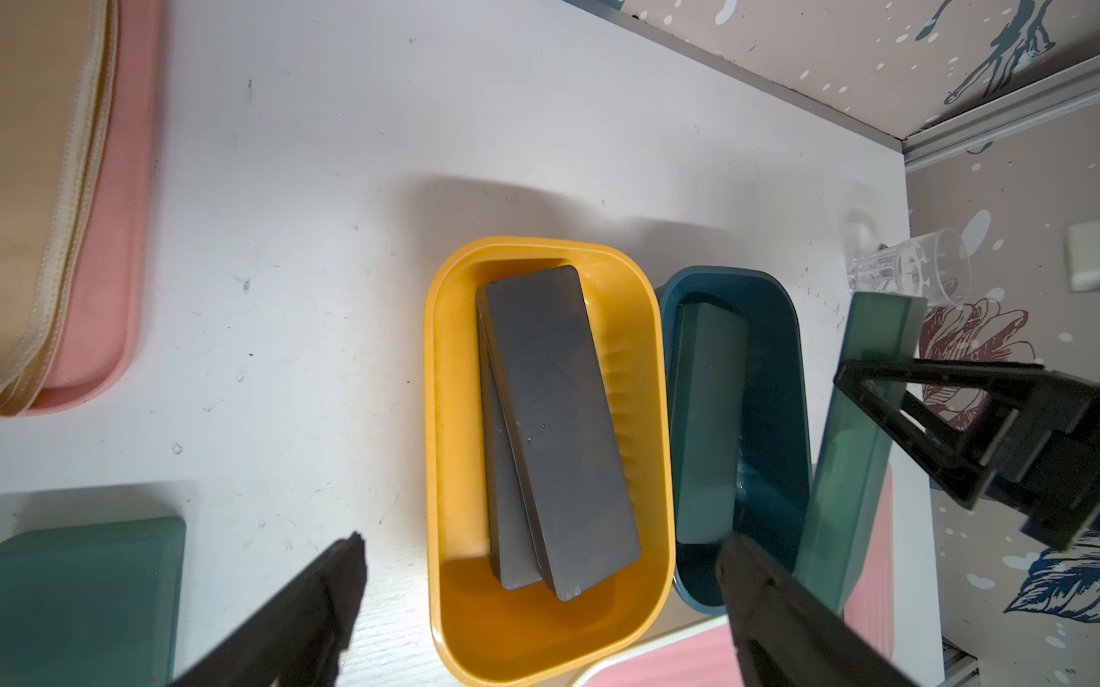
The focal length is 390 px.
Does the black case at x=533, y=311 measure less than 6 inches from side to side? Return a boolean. True
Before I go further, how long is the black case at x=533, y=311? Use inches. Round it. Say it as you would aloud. Seven inches.
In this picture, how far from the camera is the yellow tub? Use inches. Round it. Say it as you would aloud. Nine inches.
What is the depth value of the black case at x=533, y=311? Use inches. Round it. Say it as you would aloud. Ten inches.
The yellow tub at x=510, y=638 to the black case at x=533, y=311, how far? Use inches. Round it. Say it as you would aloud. Eight inches.
